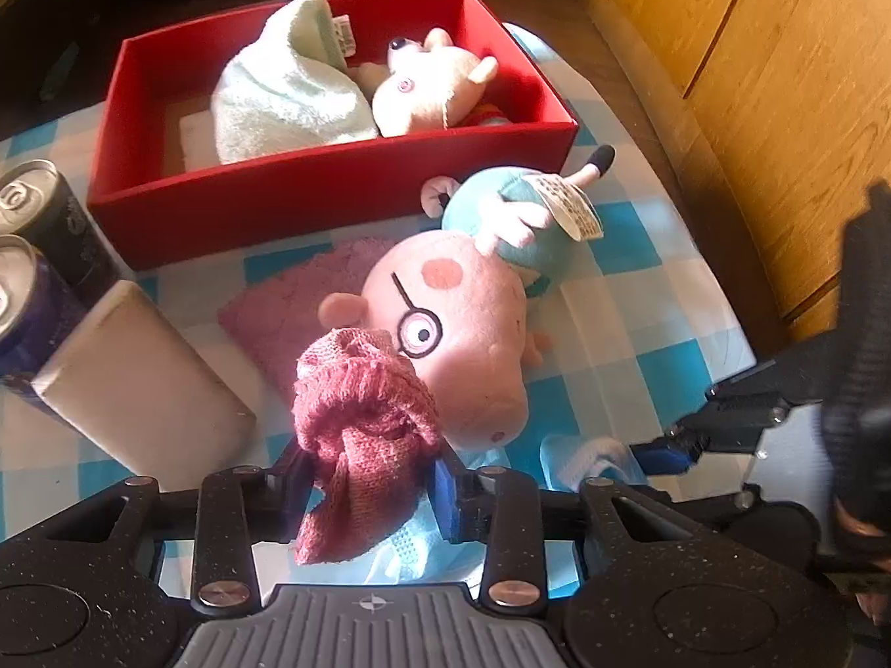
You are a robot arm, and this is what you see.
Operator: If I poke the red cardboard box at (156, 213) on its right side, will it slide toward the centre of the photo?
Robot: no
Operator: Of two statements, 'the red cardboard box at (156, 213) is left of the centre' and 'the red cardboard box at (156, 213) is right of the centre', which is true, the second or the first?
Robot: the first
